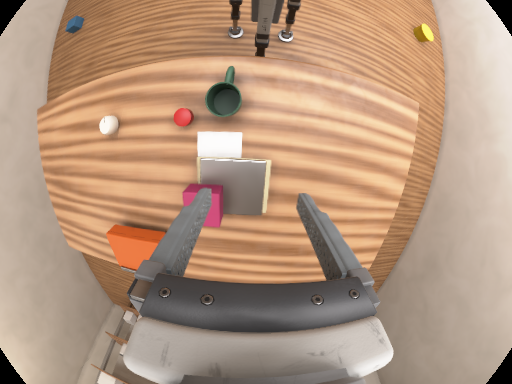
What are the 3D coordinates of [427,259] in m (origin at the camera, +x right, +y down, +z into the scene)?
(1.782, 0.701, 1.174)

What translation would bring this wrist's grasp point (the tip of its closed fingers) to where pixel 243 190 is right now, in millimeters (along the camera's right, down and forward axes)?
(-24, -9, 193)

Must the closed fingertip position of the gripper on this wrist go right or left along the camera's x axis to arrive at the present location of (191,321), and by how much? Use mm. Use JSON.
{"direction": "left", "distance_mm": 18}

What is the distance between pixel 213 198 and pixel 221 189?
0.098 feet

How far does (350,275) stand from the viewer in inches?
2.84

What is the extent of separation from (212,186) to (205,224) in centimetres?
7.4

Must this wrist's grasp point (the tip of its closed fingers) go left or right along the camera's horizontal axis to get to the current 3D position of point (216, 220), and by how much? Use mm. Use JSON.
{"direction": "left", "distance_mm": 72}

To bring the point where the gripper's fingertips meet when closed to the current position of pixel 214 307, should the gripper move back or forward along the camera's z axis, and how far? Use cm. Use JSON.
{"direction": "back", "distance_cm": 12.1}

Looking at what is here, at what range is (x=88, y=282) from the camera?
1.53 metres

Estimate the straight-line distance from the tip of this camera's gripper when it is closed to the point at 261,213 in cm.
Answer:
21.7

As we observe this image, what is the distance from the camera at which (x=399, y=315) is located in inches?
51.85

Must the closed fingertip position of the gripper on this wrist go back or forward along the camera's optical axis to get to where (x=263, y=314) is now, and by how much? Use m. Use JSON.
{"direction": "back", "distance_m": 0.121}

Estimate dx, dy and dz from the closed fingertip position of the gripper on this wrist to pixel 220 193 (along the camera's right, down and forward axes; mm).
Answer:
(-63, -4, 154)

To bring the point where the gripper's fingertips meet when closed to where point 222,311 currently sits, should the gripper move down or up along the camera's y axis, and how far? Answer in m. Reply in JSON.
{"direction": "down", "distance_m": 0.030}

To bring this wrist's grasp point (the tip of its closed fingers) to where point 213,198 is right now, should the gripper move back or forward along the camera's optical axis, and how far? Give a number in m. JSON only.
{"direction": "forward", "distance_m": 0.143}

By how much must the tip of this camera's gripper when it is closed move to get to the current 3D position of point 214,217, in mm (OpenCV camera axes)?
(-76, 41, 157)

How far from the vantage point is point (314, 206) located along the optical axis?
14.1 cm

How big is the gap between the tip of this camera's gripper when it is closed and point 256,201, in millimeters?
203

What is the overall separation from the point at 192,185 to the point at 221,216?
84 mm

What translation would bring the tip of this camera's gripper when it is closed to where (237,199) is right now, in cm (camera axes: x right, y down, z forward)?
(-3.7, 0.9, 20.0)
